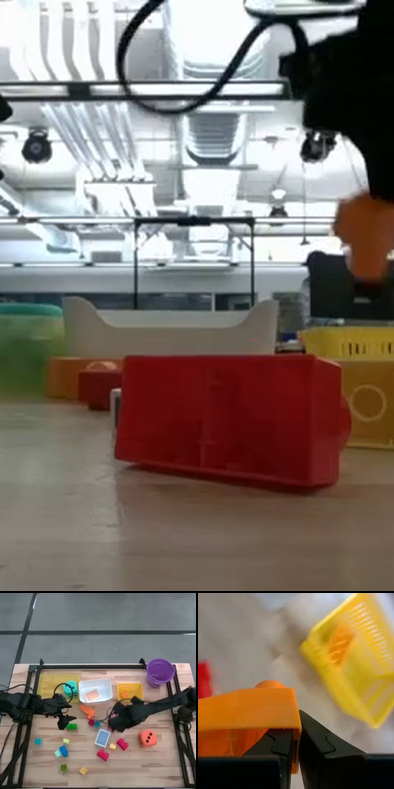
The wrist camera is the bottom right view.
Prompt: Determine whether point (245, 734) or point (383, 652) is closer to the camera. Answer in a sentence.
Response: Checking point (245, 734) against point (383, 652), the one with less depth is point (245, 734).

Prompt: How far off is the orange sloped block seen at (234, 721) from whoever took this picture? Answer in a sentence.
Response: The z-distance from the camera to the orange sloped block seen at (234, 721) is 8.1 cm.

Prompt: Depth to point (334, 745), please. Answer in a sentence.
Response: Relative to the camera, point (334, 745) sits at a depth of 6.6 cm.

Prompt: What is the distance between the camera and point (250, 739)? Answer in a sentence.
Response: The image puts point (250, 739) at a depth of 9.0 cm.

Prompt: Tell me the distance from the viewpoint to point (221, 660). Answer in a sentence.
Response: Point (221, 660) appears at a camera distance of 20.1 cm.

